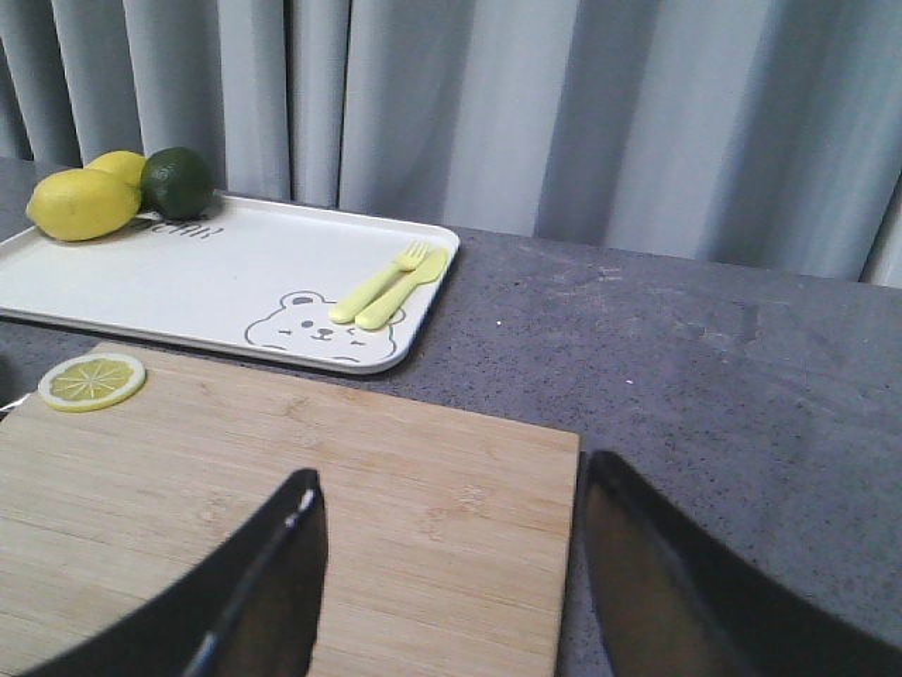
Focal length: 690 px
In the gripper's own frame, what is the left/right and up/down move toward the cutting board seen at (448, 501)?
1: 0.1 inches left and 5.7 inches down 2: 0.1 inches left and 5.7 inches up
1
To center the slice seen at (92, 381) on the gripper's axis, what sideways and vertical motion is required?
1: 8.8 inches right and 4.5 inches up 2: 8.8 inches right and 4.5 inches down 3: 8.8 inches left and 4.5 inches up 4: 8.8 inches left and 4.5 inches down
4
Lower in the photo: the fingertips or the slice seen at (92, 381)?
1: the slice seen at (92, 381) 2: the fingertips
2
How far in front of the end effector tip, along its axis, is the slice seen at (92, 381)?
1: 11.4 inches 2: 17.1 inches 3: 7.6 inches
1
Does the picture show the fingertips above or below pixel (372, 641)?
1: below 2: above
2
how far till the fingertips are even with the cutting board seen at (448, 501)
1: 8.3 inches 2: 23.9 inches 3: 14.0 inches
1
